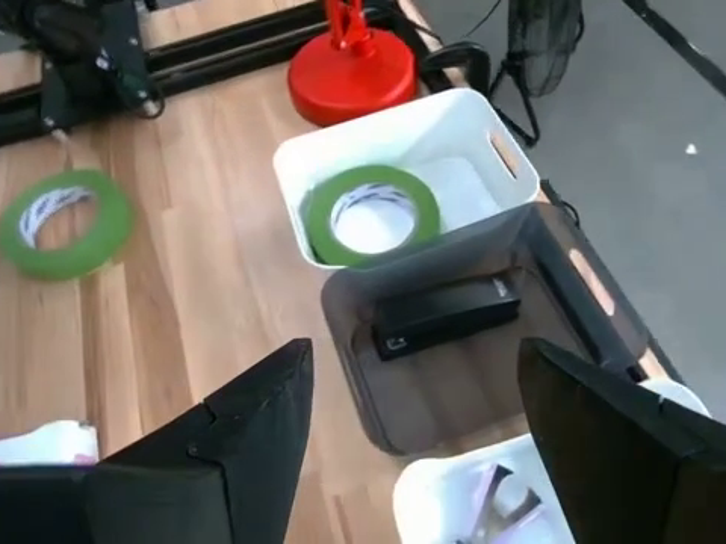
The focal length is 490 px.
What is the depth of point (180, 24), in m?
0.67
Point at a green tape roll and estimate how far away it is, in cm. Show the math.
Location: (62, 263)
Edges: (11, 259), (121, 193)
Apparent size = √((121 - 11)² + (259 - 193)²) = 128 px
Physical size ≈ 11.8 cm
Depth = focal length × physical size / apparent size = 490 × 11.8 / 128 = 45.2 cm
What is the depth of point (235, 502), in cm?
6.1
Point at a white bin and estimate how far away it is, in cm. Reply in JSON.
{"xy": [439, 136], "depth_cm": 48.3}
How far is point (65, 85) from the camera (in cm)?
56.7
